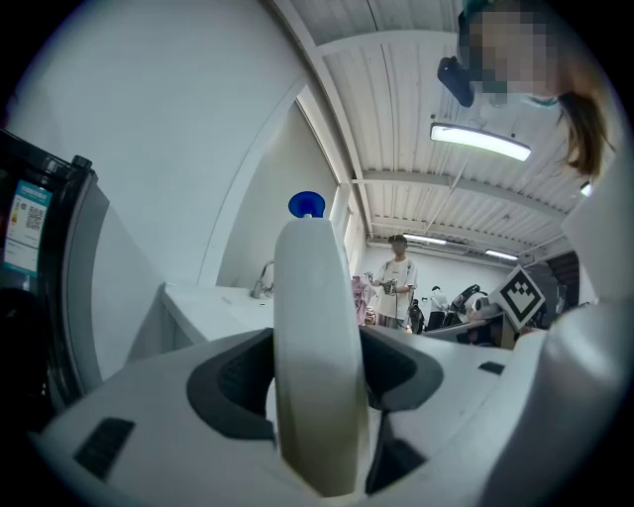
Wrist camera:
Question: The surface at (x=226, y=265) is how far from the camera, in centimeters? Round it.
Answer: The surface at (x=226, y=265) sits about 85 centimeters away.

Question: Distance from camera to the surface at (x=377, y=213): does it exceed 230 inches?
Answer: no

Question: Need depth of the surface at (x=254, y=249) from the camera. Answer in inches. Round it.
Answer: The surface at (x=254, y=249) sits about 41 inches away.

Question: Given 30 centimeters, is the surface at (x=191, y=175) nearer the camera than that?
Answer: no

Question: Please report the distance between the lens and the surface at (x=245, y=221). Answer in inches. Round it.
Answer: The depth is 36 inches.

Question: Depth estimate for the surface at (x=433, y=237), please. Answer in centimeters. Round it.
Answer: I'd estimate 332 centimeters.

